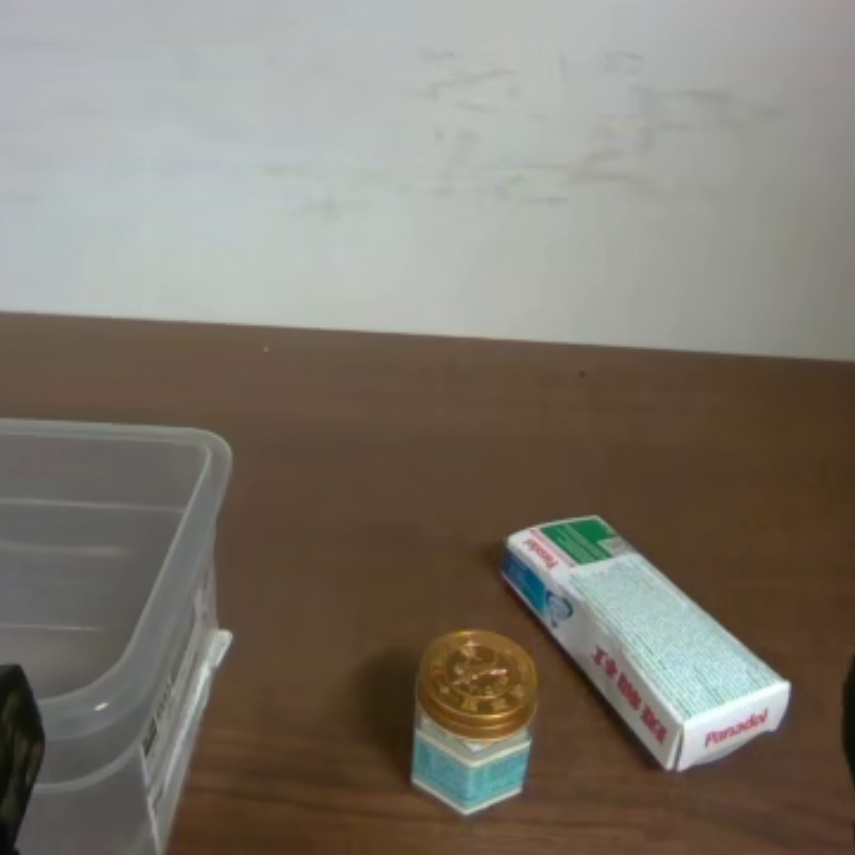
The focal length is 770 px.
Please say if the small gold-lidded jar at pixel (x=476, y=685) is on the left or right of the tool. Right.
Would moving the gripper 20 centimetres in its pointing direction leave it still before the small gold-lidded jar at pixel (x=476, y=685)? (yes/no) No.
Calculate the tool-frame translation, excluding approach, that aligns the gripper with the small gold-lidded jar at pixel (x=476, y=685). 2.1 centimetres right; 10.8 centimetres down.
